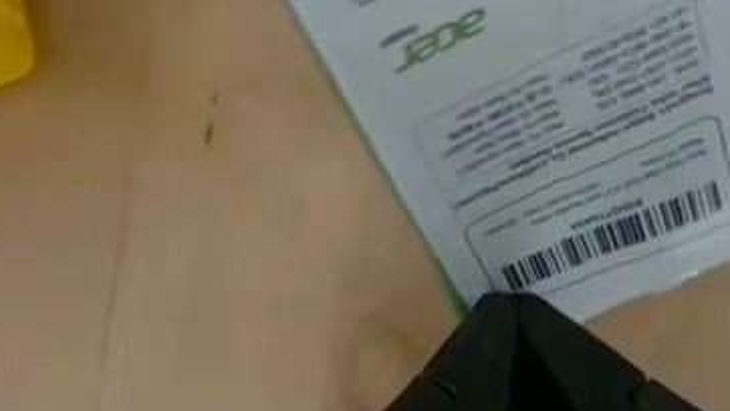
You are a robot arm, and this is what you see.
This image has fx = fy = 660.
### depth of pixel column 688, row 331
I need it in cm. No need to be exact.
Approximately 12 cm

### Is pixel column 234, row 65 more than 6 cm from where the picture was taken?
Yep

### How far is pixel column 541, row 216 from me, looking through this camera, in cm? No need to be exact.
Approximately 11 cm

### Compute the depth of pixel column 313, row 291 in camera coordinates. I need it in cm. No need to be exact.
Approximately 13 cm

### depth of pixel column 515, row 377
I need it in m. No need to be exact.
Approximately 0.08 m

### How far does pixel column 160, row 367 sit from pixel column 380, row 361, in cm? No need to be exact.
Approximately 5 cm

